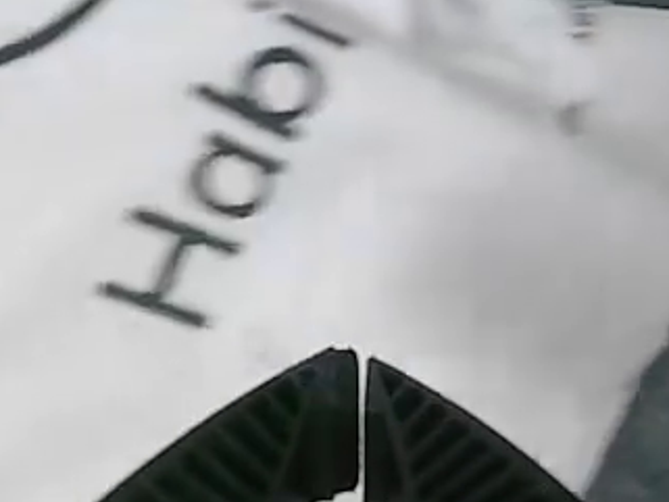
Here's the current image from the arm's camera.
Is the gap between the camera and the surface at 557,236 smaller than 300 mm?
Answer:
yes
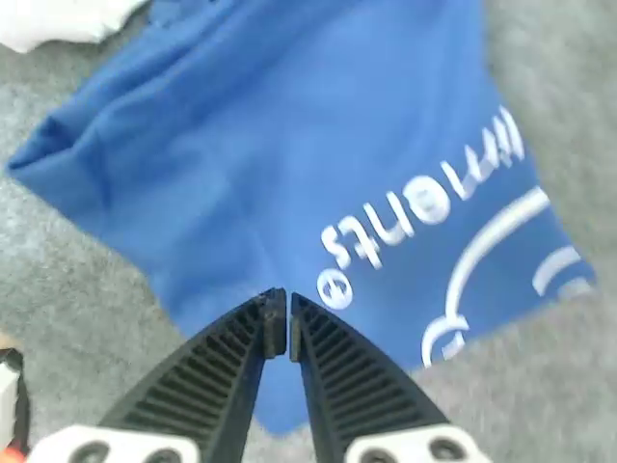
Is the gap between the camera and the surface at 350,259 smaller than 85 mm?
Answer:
no
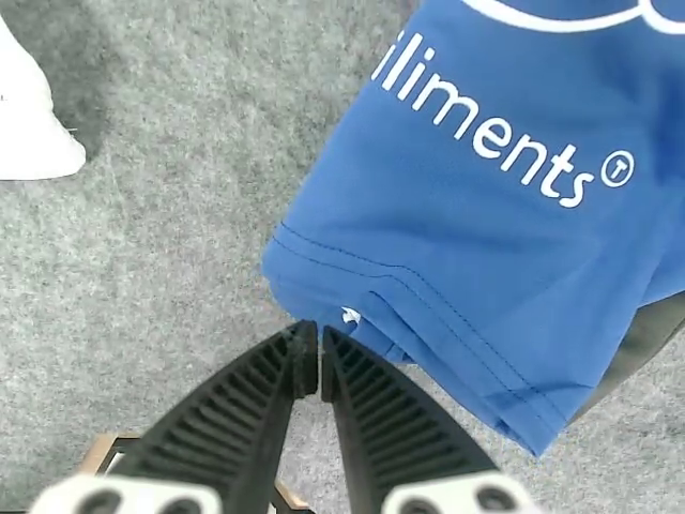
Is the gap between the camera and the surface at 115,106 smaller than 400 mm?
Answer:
yes
